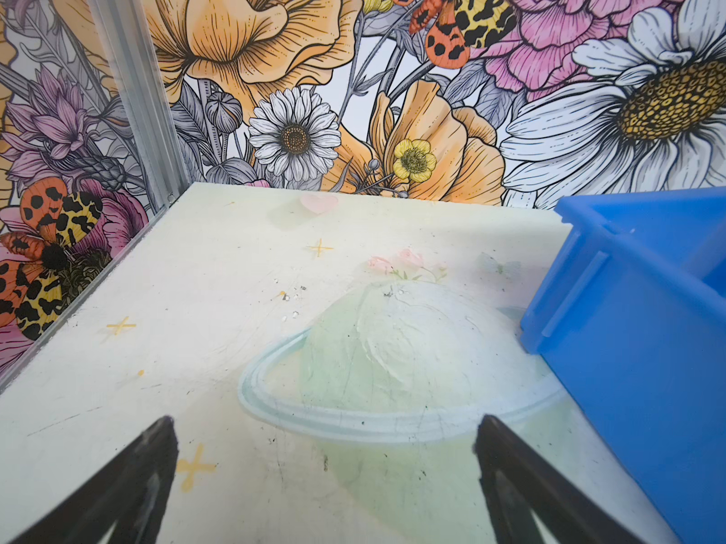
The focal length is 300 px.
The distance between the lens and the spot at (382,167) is 0.438 m.
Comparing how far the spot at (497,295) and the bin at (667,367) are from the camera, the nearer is the bin at (667,367).
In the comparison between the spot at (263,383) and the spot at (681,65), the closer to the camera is the spot at (263,383).
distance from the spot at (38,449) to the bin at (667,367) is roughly 0.359 m
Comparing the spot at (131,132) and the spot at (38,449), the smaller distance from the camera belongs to the spot at (38,449).
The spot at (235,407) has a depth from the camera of 0.204 m.
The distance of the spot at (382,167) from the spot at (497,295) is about 0.228 m.
